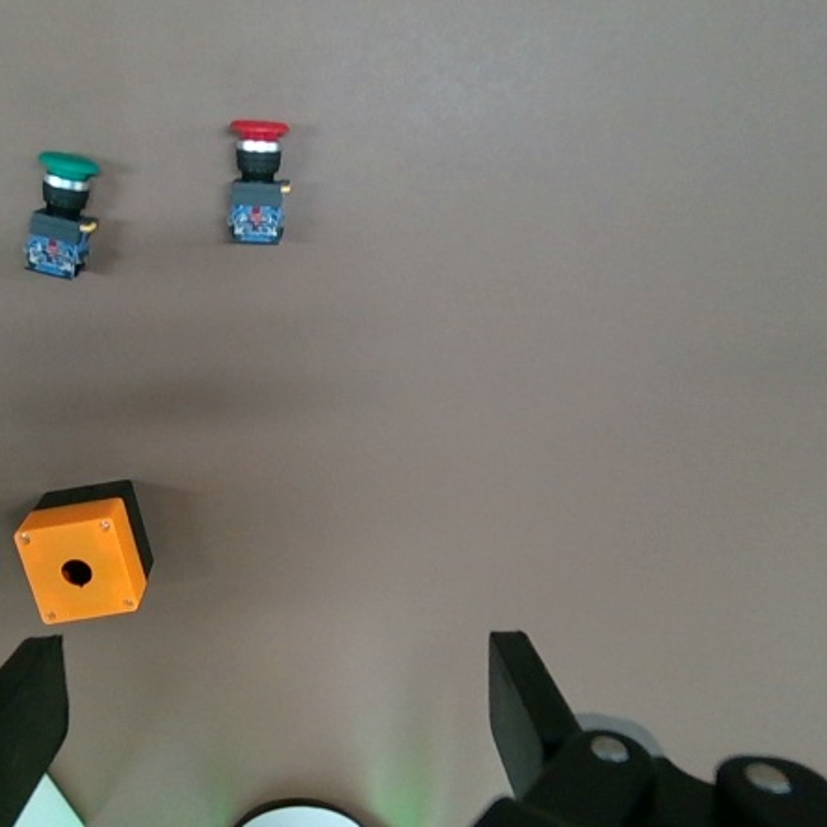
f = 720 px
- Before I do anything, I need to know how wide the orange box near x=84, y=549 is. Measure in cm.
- 9.0 centimeters.
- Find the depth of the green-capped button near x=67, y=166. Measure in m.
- 0.461 meters.
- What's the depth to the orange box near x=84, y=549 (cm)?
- 51.3 centimeters.
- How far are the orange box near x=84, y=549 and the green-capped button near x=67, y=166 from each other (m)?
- 0.264 meters.
